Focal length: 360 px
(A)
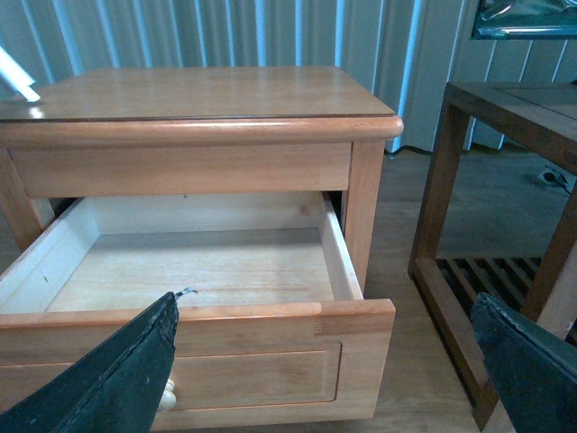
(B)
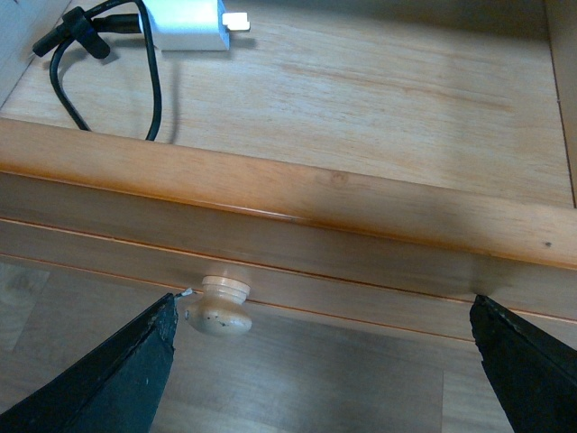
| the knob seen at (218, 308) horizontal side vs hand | Left |
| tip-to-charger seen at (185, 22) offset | 3 inches to the left, 3 inches up and 6 inches forward |
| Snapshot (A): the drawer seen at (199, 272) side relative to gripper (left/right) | Left |
